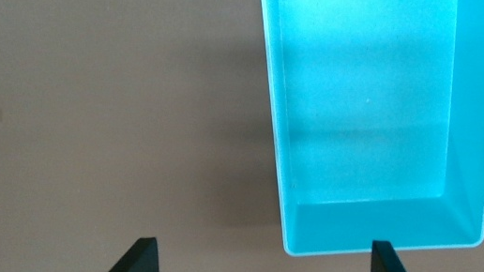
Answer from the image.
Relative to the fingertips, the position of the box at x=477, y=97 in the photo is higher.
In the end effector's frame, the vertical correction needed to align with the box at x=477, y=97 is 5 centimeters up.
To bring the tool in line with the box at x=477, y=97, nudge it right.
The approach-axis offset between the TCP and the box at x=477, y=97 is 26 centimeters.
